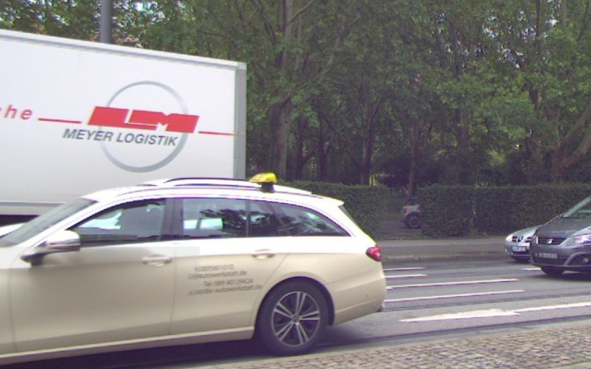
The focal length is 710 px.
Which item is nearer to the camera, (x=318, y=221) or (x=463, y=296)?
(x=318, y=221)

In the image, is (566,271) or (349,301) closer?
(349,301)

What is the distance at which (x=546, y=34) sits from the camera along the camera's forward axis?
22.9m

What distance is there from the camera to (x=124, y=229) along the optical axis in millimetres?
6207

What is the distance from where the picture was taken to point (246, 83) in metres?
12.4

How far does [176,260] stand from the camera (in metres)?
6.00

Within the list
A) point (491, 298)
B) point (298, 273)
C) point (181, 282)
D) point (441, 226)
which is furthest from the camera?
point (441, 226)

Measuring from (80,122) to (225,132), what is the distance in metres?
2.28

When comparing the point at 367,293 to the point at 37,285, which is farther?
the point at 367,293

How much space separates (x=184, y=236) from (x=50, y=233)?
103 centimetres

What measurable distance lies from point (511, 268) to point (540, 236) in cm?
97

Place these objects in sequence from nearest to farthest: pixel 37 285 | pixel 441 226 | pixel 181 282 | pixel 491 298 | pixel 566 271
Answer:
pixel 37 285
pixel 181 282
pixel 491 298
pixel 566 271
pixel 441 226

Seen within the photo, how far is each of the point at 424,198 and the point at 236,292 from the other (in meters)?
17.5

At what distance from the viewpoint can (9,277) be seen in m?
5.51

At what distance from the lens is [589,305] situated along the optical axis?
8.79m

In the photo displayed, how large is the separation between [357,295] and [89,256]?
2459 mm

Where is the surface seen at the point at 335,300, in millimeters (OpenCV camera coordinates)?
(387, 1049, 6667)

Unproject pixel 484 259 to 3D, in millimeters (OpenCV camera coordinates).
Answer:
(4205, 1599, 15382)

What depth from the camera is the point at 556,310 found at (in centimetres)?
841

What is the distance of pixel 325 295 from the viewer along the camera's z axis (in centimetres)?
659

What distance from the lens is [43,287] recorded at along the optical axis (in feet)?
18.5

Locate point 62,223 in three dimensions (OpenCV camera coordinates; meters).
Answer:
(-1.73, 0.28, 5.64)

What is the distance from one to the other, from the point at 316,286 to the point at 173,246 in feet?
4.47
